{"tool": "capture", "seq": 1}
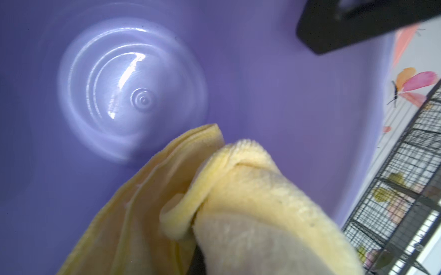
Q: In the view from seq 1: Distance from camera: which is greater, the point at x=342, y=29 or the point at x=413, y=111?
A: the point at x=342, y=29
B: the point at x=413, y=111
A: B
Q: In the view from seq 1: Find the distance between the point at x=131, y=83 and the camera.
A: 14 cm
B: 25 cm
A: A
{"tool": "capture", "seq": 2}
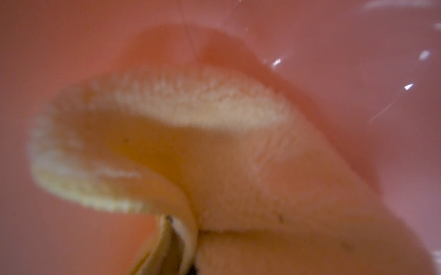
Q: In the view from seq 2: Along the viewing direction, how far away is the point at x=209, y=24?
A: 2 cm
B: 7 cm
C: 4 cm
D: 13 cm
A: B
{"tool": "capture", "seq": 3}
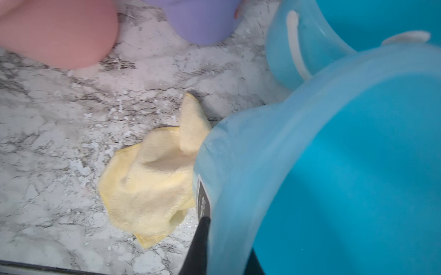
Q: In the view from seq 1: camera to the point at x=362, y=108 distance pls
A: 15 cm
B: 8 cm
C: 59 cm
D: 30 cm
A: B
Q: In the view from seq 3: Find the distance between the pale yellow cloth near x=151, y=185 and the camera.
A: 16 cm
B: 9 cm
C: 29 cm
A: C
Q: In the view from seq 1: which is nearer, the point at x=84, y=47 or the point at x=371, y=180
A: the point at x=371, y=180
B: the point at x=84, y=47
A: B
